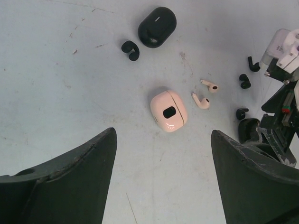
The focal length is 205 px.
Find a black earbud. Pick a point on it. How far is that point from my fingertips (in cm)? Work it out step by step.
Where the fingertips would meet: at (161, 135), depth: about 14.9 cm
Black earbud: at (130, 50), depth: about 26.9 cm
Forward = object depth - fingertip depth = 26.9 - 14.9 = 12.0 cm
Right of the fingertips: about -4.3 cm
Down from the fingertips: about -9.8 cm
Distance = sqrt(forward^2 + right^2 + down^2) = sqrt(12.0^2 + (-4.3)^2 + (-9.8)^2) = 16.1 cm
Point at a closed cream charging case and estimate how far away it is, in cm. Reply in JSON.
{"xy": [169, 110], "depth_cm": 26.7}
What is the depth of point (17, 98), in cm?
21.5
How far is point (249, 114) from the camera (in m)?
0.362
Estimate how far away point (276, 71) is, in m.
0.201
